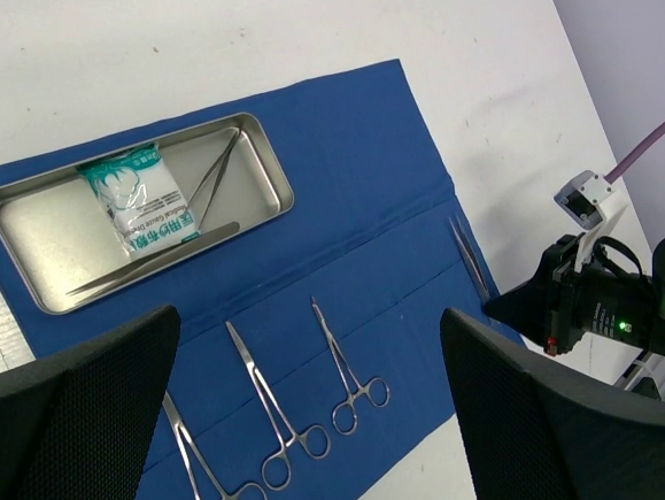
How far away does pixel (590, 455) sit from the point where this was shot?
6.4 cm
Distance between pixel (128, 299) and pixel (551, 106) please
60.1 cm
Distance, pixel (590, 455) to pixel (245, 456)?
33.0 cm
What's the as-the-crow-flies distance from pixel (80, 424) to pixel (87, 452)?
0.7 cm
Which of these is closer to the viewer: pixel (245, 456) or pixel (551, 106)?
pixel (245, 456)
